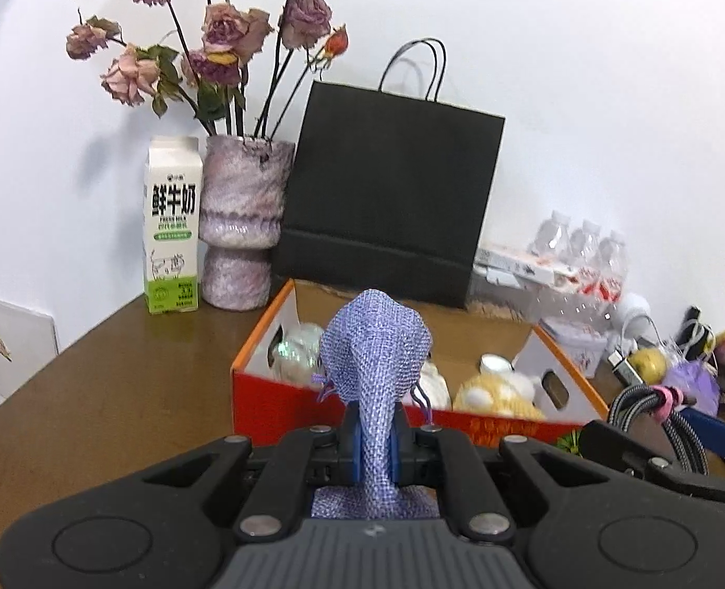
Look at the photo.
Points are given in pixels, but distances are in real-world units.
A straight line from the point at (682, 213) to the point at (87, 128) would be 1144 millimeters long.
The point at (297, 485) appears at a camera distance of 70 millimeters.
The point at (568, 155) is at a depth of 546 millimeters.
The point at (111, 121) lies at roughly 548 millimeters from the camera.
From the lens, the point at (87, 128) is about 550 millimeters away.
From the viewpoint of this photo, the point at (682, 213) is 553 millimeters away.
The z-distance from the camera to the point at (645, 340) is 576 millimeters.
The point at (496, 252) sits 507 millimeters from the camera.
